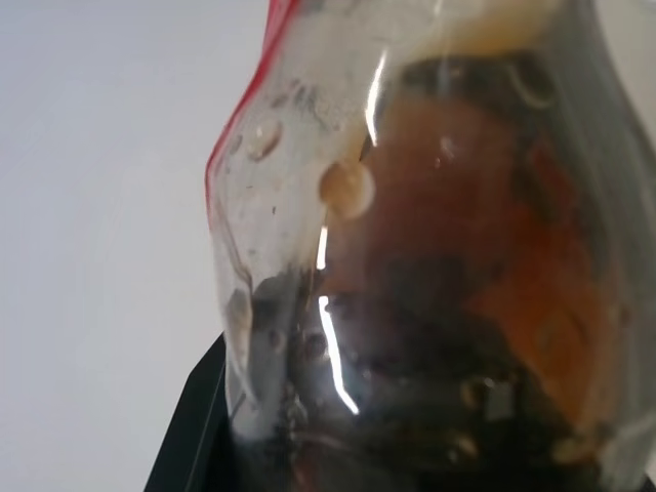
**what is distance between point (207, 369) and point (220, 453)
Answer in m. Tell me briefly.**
The distance from point (207, 369) to point (220, 453) is 0.015m.

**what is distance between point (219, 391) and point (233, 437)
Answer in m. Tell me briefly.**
The distance from point (219, 391) to point (233, 437) is 0.008m.

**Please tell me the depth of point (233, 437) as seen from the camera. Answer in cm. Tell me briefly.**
In camera coordinates, point (233, 437) has a depth of 6.7cm.

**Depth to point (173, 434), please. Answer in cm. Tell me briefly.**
Measured from the camera, point (173, 434) is 6.1cm away.

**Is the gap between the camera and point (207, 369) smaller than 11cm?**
Yep.

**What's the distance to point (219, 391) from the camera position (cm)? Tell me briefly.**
Point (219, 391) is at a depth of 7.0cm.

